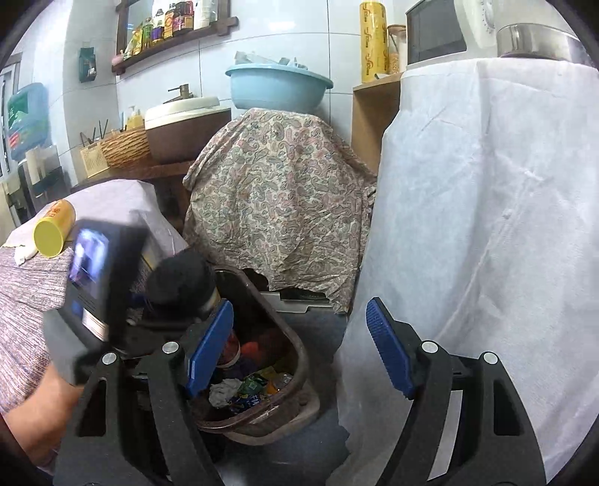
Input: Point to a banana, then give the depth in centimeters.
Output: There isn't a banana in this view.
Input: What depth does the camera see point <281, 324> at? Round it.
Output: The distance between the lens and point <281, 324> is 34 cm.
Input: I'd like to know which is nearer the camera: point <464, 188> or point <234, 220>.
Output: In the depth comparison of point <464, 188> and point <234, 220>, the closer one is point <464, 188>.
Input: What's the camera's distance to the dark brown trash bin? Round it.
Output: From where the picture was taken, the dark brown trash bin is about 29 cm away.
